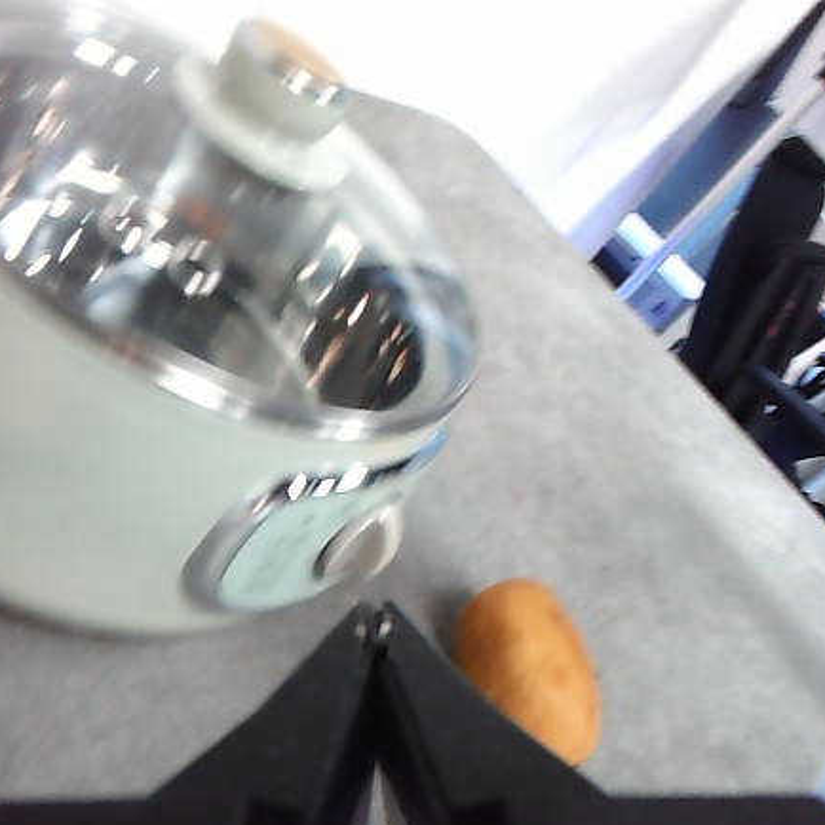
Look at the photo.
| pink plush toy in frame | nope |
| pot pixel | <38, 478> |
